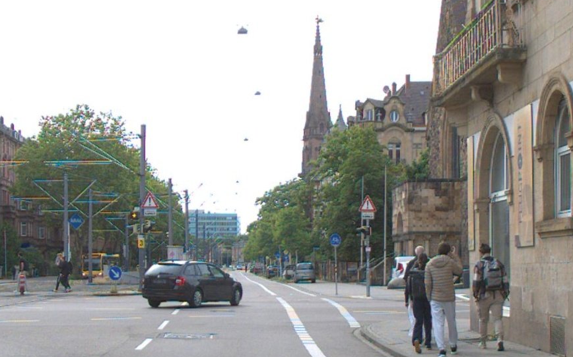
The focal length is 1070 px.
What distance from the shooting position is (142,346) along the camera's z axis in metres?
19.2

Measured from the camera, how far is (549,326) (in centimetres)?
1654

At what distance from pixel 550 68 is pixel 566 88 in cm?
101

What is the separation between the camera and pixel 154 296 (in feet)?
109

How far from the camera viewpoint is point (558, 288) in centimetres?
1612

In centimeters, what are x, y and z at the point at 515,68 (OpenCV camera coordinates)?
(385, -176, 1816)

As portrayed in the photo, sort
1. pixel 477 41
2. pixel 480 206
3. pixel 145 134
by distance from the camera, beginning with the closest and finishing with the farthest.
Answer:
pixel 477 41
pixel 480 206
pixel 145 134

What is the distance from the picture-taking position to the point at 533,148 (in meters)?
17.5

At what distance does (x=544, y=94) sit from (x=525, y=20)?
1774mm

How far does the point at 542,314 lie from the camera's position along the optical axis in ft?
55.5

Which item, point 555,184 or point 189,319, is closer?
point 555,184

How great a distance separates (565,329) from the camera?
15.8 meters

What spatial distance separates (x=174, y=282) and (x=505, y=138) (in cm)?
1646

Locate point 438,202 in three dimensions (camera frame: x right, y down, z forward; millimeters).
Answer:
(10236, 1572, 72582)

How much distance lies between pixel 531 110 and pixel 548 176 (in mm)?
1222

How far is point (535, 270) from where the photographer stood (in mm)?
17376

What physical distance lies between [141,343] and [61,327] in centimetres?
491

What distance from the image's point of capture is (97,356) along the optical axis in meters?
16.8

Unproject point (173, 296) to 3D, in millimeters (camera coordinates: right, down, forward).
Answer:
(-3525, 3498, 32921)

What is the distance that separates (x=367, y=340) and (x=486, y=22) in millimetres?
7031

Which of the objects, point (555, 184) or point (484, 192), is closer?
point (555, 184)

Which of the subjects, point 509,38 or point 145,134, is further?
point 145,134

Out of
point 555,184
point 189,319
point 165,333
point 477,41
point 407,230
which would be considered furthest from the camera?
point 407,230
